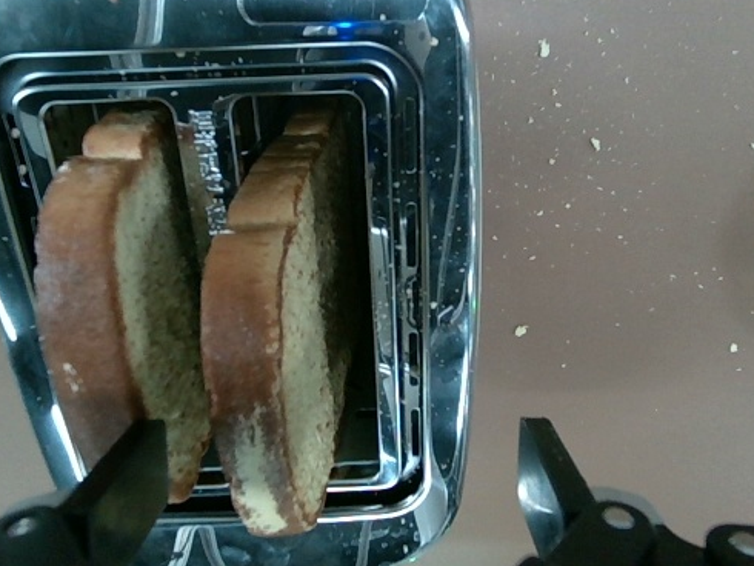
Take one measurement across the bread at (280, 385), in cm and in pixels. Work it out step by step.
Physical size ≈ 11.3 cm
Endpoints: (280, 139), (280, 534)
Size in pixels = 534 − 139 = 395 px
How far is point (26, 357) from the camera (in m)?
0.19
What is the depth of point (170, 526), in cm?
21.6
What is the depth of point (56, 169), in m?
0.17
